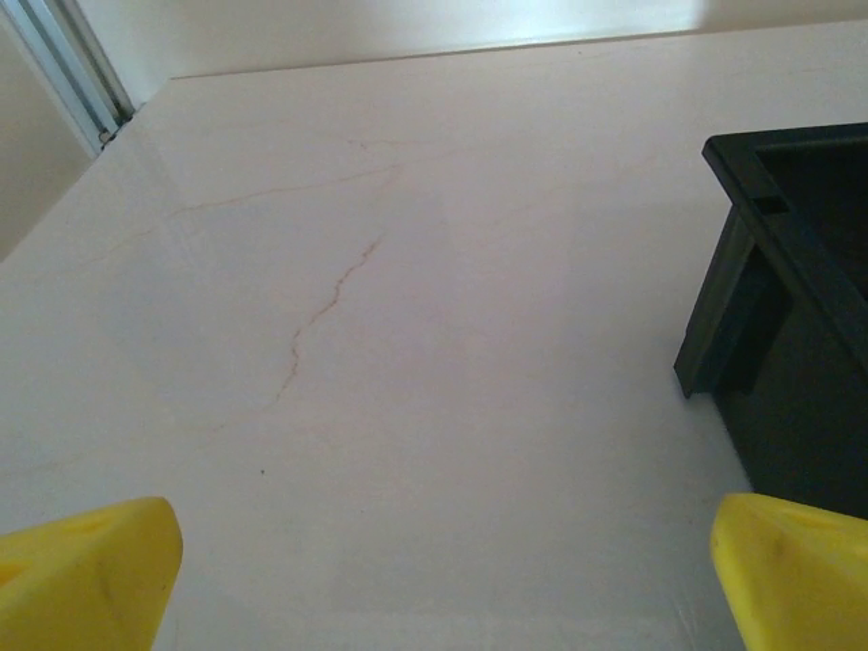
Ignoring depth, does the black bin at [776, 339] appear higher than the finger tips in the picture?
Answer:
Yes.
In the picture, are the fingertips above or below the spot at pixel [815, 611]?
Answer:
In the picture, the fingertips are above the spot at pixel [815, 611].
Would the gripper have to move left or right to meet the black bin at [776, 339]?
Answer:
Right, that's it.
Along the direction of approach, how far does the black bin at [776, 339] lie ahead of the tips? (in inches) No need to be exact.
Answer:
2 in ahead.
